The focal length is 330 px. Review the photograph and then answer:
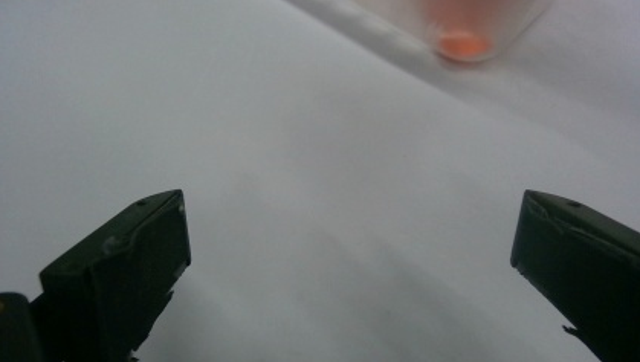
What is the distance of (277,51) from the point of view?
0.661ft

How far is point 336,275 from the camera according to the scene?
0.135 metres

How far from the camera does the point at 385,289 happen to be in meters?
0.132

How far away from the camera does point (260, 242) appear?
0.468 ft

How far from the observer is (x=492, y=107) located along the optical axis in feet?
0.578

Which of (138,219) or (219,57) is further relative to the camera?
(219,57)

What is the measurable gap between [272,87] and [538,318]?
164 mm

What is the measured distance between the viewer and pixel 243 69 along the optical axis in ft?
0.638

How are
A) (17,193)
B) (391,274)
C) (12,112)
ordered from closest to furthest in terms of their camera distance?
1. (391,274)
2. (17,193)
3. (12,112)

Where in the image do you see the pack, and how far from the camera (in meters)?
(463, 40), 0.173 meters

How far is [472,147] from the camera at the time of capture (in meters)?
0.164

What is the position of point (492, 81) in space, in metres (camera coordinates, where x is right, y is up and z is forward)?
(0.097, 0.056, 0.186)

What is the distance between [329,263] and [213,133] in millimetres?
90

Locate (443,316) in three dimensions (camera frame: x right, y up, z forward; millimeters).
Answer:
(48, -52, 127)

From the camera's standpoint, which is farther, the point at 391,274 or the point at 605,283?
the point at 391,274

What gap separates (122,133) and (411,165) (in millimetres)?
149

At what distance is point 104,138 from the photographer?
172 mm

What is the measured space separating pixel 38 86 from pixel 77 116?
3.9cm
